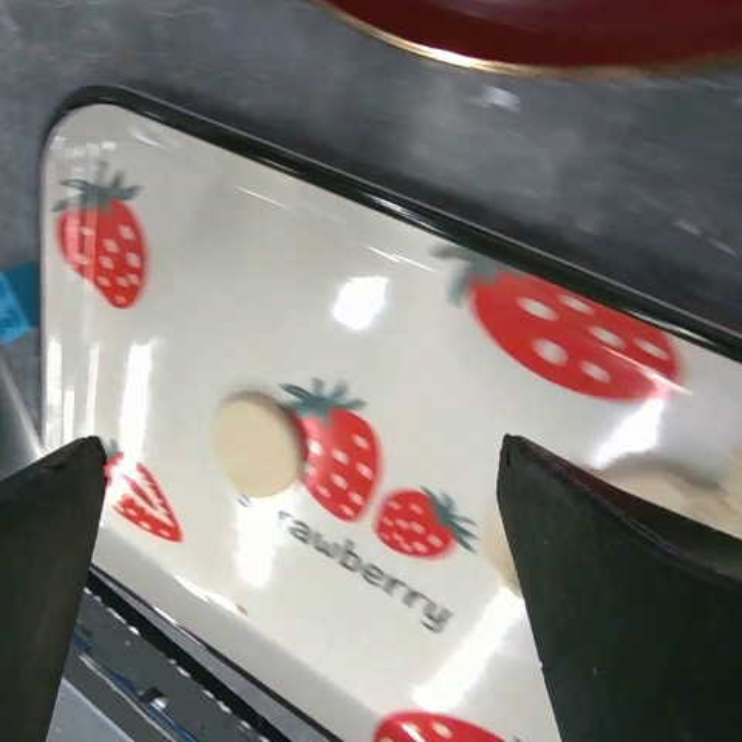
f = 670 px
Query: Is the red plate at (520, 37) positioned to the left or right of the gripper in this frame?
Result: right
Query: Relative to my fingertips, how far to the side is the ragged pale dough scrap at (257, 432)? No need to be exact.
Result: left by 0.02 m
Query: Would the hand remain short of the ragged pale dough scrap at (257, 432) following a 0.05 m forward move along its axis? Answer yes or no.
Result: yes
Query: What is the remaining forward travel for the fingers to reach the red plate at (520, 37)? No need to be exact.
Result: ~0.10 m
